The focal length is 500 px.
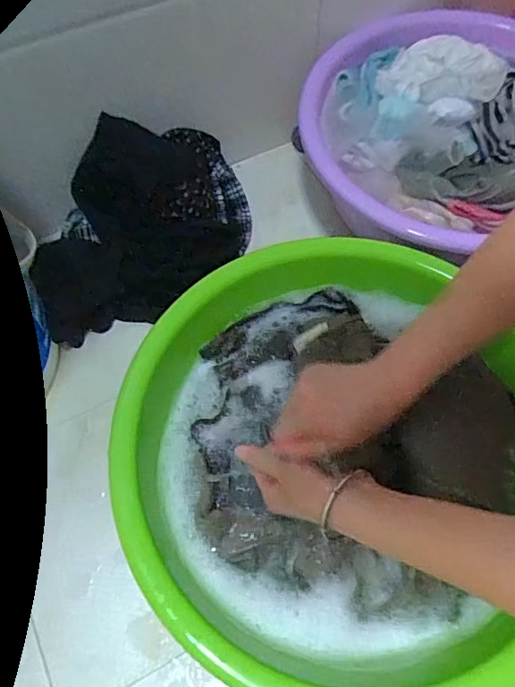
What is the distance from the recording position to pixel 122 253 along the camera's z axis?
67.0cm

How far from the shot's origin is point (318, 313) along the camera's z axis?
59.5 cm

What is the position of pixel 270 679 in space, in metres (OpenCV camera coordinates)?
(0.010, 0.260, 0.386)

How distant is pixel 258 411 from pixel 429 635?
0.869 feet

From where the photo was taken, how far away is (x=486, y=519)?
359 millimetres

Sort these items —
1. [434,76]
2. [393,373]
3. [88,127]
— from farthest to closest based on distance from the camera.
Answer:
[434,76] → [88,127] → [393,373]

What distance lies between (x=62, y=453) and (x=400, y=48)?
724 millimetres

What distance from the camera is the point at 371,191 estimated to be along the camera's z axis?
631 mm

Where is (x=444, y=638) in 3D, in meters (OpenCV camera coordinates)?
(0.169, 0.266, 0.451)

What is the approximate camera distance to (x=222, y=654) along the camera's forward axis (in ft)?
1.284

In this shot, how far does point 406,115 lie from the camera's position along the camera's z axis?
0.688 meters

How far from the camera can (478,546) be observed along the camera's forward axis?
0.341 meters

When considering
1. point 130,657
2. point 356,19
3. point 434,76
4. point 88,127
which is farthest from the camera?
point 356,19

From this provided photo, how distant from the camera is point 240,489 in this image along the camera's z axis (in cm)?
52.5

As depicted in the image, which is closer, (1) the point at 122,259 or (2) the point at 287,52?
(1) the point at 122,259

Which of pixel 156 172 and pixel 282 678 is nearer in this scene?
pixel 282 678

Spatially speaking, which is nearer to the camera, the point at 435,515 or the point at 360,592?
the point at 435,515

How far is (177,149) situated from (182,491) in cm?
44.3

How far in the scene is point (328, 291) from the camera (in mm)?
595

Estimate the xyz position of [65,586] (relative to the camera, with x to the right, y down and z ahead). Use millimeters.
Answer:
(-210, 266, 548)

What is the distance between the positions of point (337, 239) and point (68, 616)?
1.647ft

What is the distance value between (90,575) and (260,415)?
260 mm

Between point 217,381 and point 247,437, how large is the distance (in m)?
0.073
